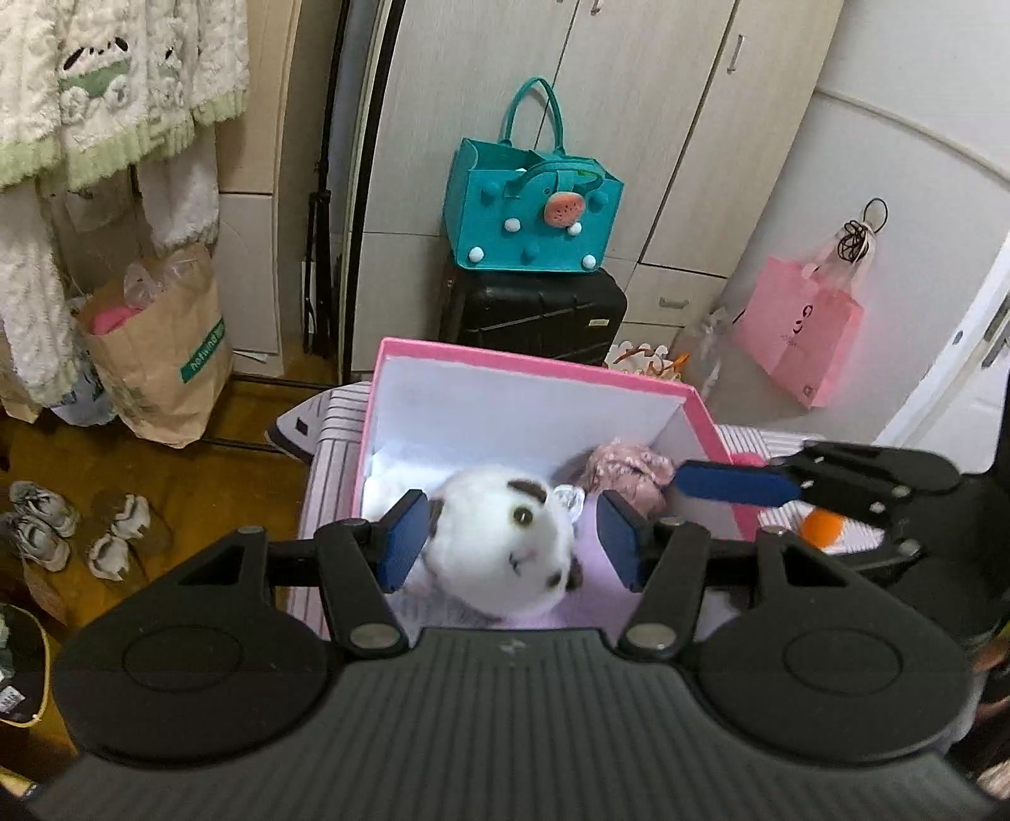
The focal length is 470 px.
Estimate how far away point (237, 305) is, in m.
1.02
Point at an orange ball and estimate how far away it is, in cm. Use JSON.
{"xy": [820, 527], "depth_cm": 34.8}
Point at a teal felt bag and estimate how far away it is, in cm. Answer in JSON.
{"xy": [530, 209], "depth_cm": 76.6}
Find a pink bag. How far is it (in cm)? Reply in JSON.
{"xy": [802, 322], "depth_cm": 93.3}
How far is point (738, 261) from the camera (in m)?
1.21
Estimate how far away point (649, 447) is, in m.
0.33
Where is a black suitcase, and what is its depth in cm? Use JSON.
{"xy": [537, 312], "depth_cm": 86.0}
